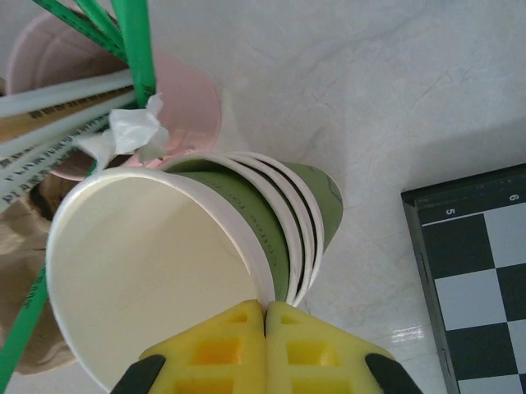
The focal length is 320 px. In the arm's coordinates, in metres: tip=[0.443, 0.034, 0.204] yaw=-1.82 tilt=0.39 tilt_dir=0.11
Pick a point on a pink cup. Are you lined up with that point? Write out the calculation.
Pink cup: pixel (52, 53)
Spot straight below the gripper: (272, 292)
Gap right in the picture ~ -0.142 m
Gap up in the picture ~ 0.115 m
Picture right, in the arm's axes = (cos(yaw), sin(yaw)) = (cos(-1.82), sin(-1.82)) = (-0.247, -0.969)
Picture up, in the arm's axes = (-sin(yaw), cos(yaw)) = (0.969, -0.247)
Move = gap right * picture right + gap up * picture up = -0.142 * (-0.247, -0.969) + 0.115 * (0.969, -0.247) = (0.147, 0.109) m
Target = tip + move = (0.443, 0.034) + (0.147, 0.109) = (0.590, 0.143) m
Distance to move = sqrt(0.147**2 + 0.109**2) = 0.183 m
Lined up (within 0.02 m)? 0.183 >= 0.02, so no
